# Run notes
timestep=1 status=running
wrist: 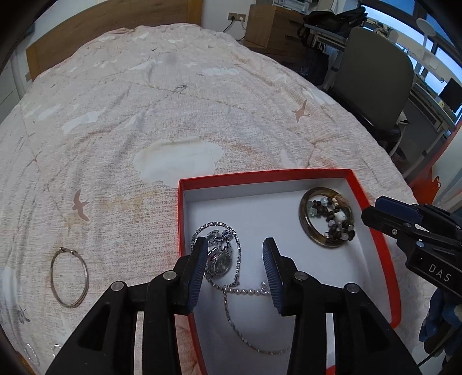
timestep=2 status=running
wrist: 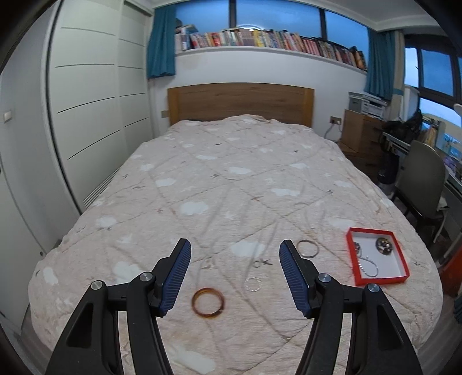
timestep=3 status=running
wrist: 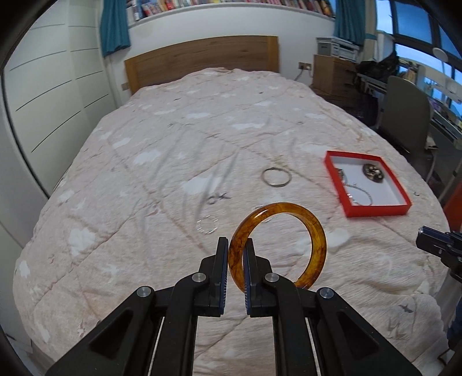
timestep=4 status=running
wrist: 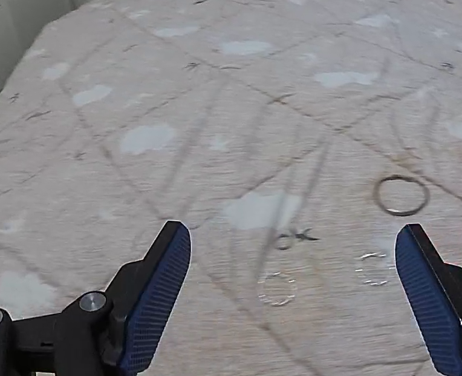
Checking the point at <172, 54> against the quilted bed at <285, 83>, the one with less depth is the quilted bed at <285, 83>.
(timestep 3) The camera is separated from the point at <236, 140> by 54 cm.
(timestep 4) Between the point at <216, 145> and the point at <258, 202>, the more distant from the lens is the point at <216, 145>.
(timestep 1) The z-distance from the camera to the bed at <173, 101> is 28 cm.
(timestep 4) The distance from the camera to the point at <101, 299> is 8 cm.
